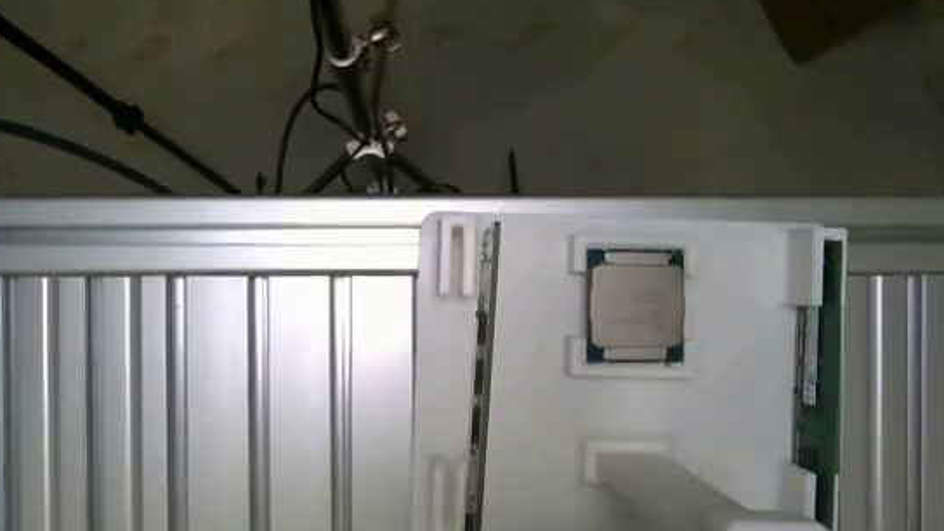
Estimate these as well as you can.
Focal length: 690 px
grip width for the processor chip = 4.4 centimetres
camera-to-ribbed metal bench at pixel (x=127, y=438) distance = 32.4 centimetres
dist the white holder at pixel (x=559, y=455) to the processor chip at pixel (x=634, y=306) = 7.7 centimetres
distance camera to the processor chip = 30.7 centimetres
